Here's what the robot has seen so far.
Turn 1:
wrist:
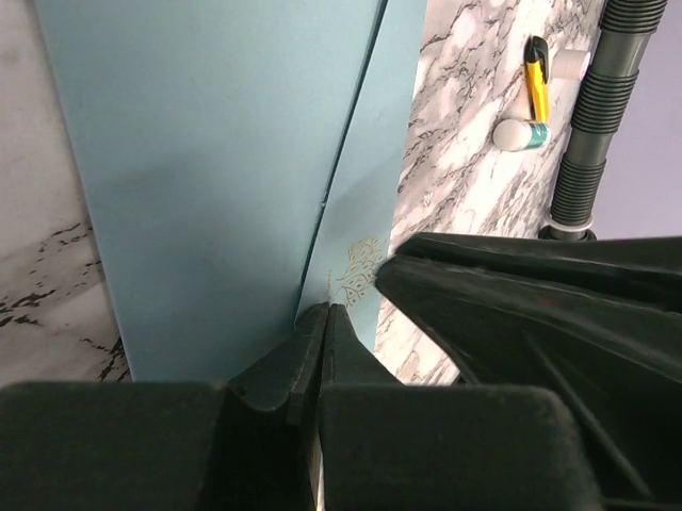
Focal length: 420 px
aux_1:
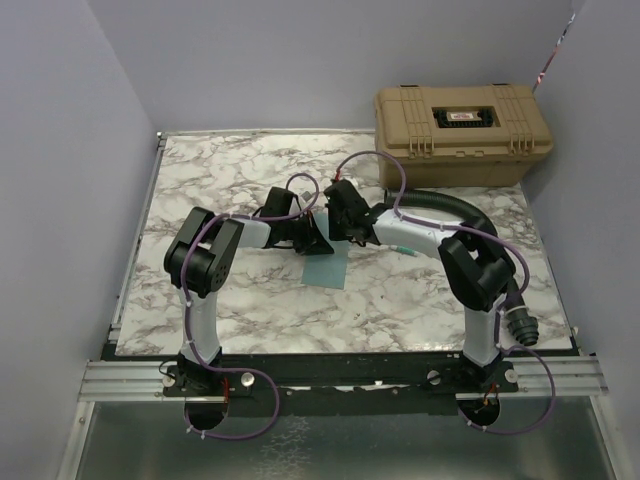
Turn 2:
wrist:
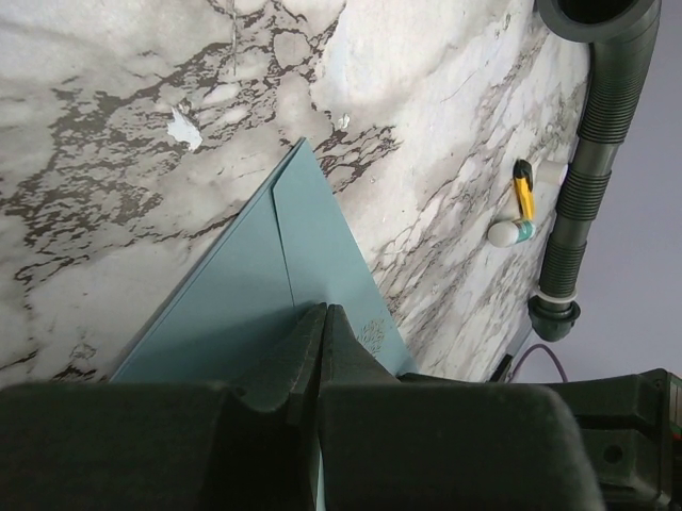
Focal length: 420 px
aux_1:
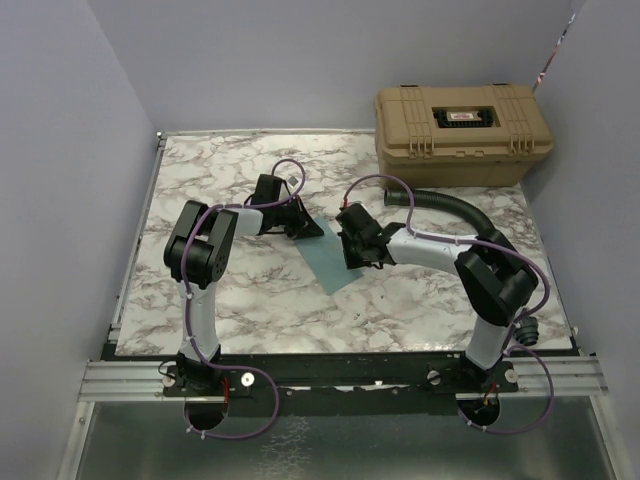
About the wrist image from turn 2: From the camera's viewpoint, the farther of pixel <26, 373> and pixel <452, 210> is pixel <452, 210>.
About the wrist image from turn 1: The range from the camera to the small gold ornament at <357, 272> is 16.5 centimetres.
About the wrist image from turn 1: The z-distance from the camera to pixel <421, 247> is 11.1 centimetres.
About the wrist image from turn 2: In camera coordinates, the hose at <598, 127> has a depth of 44.2 centimetres.
